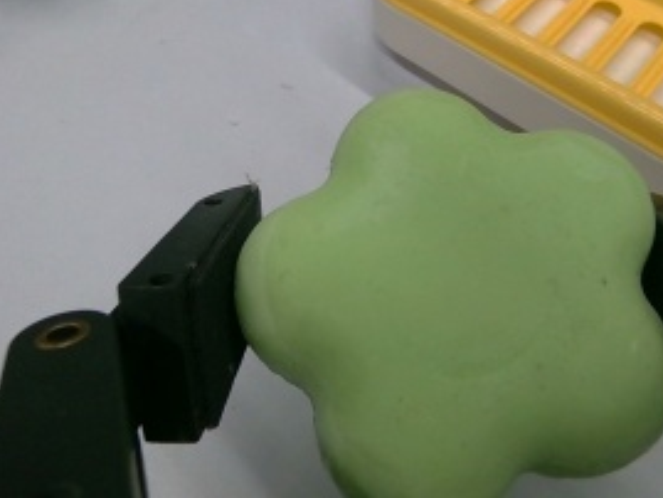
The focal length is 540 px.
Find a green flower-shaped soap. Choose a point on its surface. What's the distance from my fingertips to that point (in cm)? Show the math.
Where the fingertips would meet: at (430, 233), depth ≈ 11.2 cm
Green flower-shaped soap: at (442, 304), depth ≈ 6.2 cm
Forward = object depth - fingertip depth = 6.2 - 11.2 = -5.0 cm
Right of the fingertips ≈ -0.3 cm
Down from the fingertips ≈ 0.5 cm
Distance = sqrt(forward^2 + right^2 + down^2) = sqrt((-5.0)^2 + (-0.3)^2 + 0.5^2) = 5.0 cm
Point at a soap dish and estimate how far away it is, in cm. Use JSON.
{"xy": [644, 25], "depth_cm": 18.6}
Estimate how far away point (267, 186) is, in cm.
16.6
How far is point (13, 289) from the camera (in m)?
0.15
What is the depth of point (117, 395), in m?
0.05
